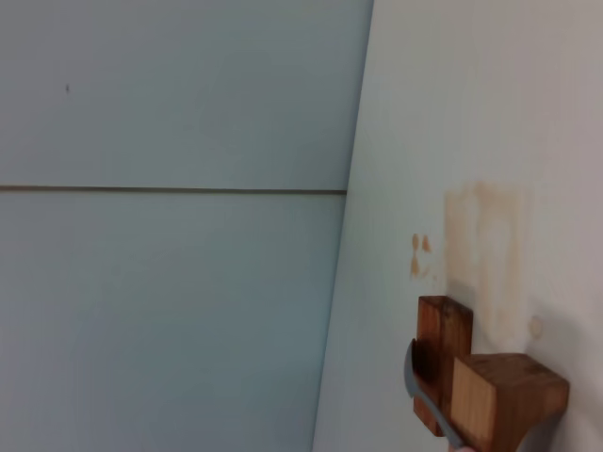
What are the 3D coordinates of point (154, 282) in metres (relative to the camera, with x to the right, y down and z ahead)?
(-0.137, 0.049, 0.511)

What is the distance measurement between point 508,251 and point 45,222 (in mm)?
384

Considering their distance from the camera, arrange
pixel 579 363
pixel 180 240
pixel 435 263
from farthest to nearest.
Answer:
pixel 180 240 > pixel 435 263 > pixel 579 363

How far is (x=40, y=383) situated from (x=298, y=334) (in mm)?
237

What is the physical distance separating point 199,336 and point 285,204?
0.491 ft

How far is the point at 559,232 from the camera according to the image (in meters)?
0.206

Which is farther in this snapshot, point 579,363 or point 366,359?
point 366,359

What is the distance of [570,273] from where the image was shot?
0.656 feet

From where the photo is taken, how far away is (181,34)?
44.8 cm

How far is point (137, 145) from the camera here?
1.536 ft

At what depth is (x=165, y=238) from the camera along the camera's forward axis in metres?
0.500

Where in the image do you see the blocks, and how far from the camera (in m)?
[499, 396], 0.191 m

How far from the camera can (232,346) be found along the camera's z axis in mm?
544

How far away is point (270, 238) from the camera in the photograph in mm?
516

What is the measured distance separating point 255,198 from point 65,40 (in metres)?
0.191

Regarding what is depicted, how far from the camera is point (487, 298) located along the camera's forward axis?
25.5 cm

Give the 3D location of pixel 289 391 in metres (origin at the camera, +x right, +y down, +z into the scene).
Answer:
(-0.018, 0.164, 0.571)

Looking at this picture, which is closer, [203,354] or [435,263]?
[435,263]
